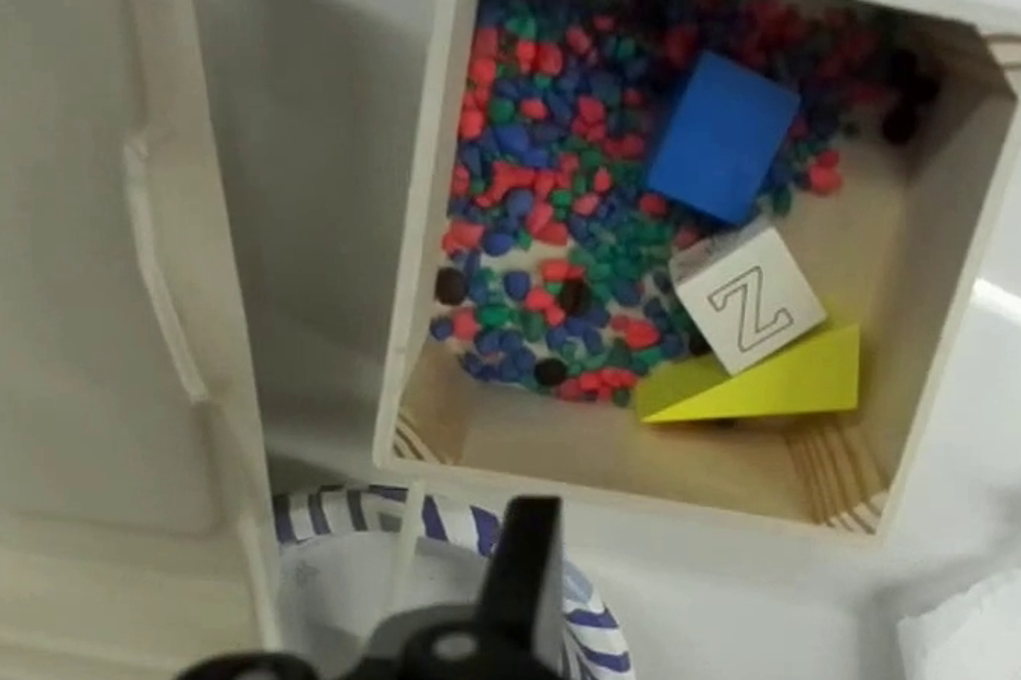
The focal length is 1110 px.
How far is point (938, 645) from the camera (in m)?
0.357
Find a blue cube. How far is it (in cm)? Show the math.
Pixel: (730, 113)
Edges: (689, 205), (748, 68)
Apparent span = √((748 - 689)² + (205 - 68)²) = 149 px
Real span ≈ 3.6 cm
Depth = focal length · real span / apparent span = 1110 · 3.6 / 149 = 26.8 cm
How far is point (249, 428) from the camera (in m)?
0.255
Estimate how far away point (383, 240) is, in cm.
31.1
